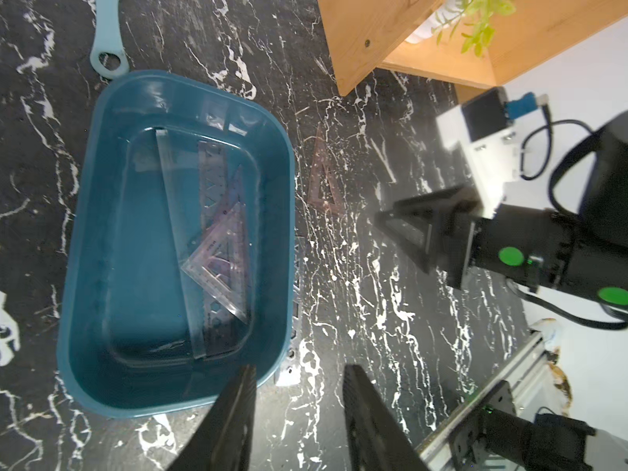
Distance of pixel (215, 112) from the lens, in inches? It's 10.0 in away.
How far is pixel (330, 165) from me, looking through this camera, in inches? It's about 14.8 in away.
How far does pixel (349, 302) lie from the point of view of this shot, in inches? It's about 14.4 in away.
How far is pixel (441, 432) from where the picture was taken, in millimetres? 428 mm, roughly.
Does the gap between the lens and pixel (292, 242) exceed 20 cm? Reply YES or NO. YES.
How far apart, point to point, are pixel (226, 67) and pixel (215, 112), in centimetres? Around 9.6 cm, point to point.
